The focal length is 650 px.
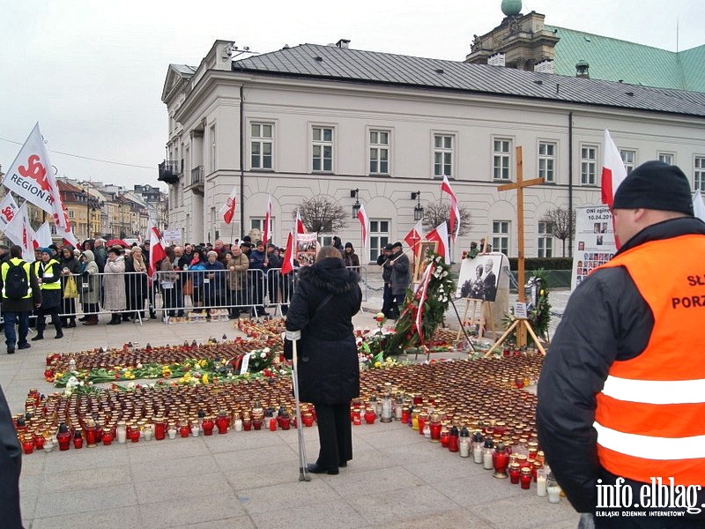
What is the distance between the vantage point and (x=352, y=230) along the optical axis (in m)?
35.2

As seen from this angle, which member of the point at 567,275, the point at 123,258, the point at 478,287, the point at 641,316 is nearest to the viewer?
the point at 641,316

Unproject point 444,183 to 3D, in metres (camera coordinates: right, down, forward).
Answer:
(2.43, -2.13, 17.10)

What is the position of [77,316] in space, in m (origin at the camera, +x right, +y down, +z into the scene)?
(-6.63, 1.26, 15.41)

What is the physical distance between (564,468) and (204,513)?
127 inches

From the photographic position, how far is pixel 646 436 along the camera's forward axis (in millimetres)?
2240

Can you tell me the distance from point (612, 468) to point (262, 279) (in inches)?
592

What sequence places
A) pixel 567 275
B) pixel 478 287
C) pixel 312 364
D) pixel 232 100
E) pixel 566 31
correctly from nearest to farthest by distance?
pixel 312 364 < pixel 478 287 < pixel 567 275 < pixel 232 100 < pixel 566 31

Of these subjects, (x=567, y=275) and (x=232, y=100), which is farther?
(x=232, y=100)

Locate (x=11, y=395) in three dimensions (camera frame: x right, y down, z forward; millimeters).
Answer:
(-4544, 1741, 8502)

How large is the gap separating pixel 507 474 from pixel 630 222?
359 cm

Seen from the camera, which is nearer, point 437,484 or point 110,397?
point 437,484

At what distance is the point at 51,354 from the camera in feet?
36.7

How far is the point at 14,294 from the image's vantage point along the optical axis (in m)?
11.7

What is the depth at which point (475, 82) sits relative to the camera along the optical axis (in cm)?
3863

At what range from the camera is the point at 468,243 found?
38117 mm

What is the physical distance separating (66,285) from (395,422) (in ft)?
33.9

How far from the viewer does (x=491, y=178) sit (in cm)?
3849

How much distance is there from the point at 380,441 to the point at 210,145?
30.8 m

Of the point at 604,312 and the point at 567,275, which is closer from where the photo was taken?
the point at 604,312

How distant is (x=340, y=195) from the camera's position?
35.2 m

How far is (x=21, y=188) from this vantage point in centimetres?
1132

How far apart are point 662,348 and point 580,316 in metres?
0.28
